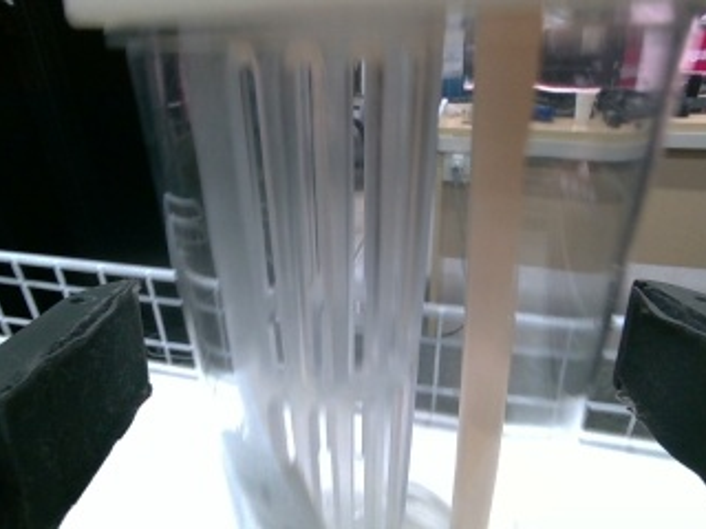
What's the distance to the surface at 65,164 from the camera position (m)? 1.116
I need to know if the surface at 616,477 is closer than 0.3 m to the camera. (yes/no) Yes
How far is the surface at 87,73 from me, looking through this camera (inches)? 42.4
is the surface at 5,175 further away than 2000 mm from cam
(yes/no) No
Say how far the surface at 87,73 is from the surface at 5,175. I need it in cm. 29.8
